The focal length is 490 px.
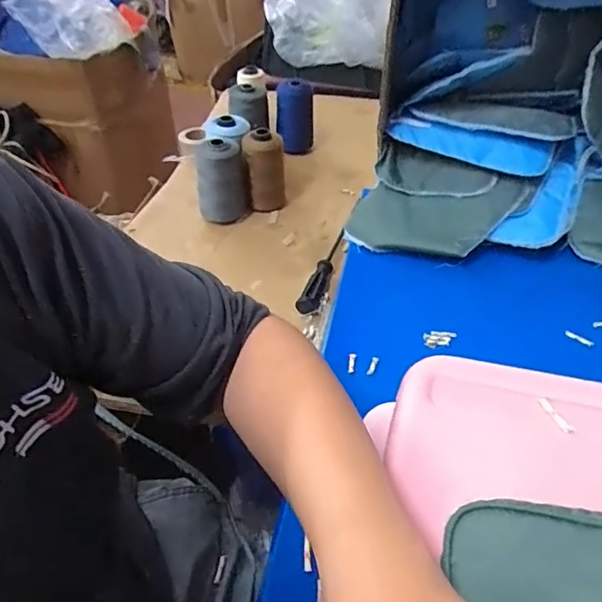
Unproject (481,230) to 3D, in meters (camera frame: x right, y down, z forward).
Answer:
(0.235, -0.092, 0.645)

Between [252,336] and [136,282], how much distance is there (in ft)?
0.30

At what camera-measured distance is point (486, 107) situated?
73.6 cm

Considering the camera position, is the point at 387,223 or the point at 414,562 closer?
the point at 414,562

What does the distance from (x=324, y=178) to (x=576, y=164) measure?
1.189 ft

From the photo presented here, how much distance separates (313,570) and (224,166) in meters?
0.50

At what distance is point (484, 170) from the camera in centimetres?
68.0

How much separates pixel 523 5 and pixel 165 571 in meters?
0.87

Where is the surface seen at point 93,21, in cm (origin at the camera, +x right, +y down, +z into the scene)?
(-59.7, -80.5, 142.6)

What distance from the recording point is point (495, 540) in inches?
10.55

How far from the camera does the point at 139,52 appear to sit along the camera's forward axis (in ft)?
4.62

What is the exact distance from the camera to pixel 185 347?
0.32 metres

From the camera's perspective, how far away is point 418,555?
0.719ft

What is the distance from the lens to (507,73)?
708mm

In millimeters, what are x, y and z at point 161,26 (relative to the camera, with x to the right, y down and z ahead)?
(-679, -1335, 2408)

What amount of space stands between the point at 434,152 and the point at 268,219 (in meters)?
0.25

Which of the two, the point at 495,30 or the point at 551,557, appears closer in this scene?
the point at 551,557

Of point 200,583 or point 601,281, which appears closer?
point 200,583

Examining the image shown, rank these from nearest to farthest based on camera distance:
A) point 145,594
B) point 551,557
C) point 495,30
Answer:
point 551,557 < point 145,594 < point 495,30

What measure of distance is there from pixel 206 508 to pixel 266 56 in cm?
100.3

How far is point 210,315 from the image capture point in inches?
13.19

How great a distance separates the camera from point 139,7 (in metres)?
1.61

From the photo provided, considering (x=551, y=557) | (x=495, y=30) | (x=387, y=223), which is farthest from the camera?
(x=495, y=30)
